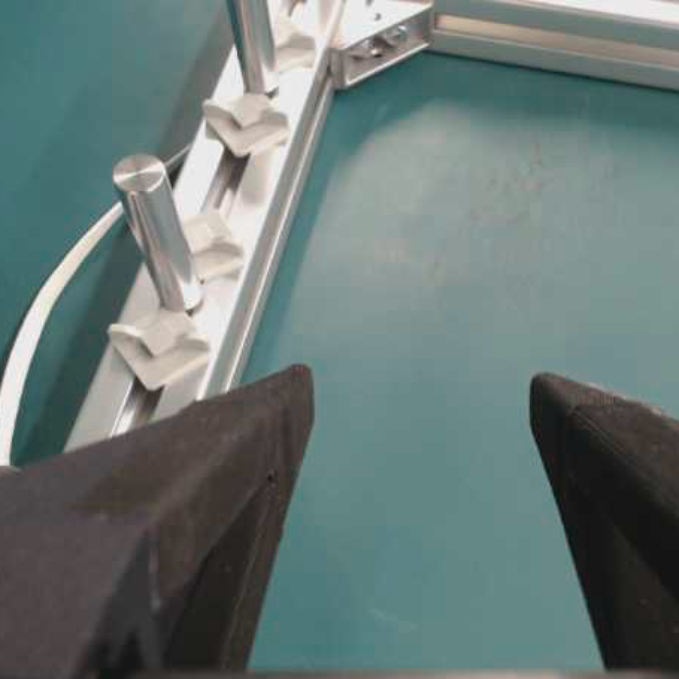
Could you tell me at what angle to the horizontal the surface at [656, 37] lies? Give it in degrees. Approx. 76°.
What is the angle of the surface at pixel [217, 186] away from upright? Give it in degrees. Approx. 68°.
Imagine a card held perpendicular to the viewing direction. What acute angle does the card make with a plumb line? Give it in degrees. Approx. 59°.
